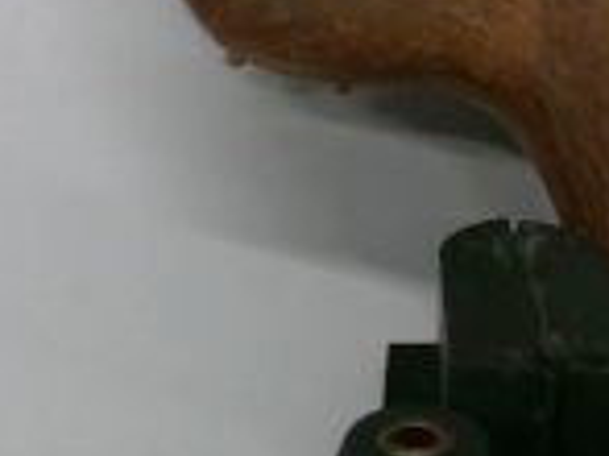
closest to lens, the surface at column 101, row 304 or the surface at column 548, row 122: the surface at column 548, row 122
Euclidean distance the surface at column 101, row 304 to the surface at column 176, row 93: 35 millimeters
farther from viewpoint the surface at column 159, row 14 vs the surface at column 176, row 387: the surface at column 159, row 14
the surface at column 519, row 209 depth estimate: 127 millimeters
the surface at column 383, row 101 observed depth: 139 millimeters
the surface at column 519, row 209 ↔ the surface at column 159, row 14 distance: 68 millimeters
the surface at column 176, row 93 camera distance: 146 millimeters
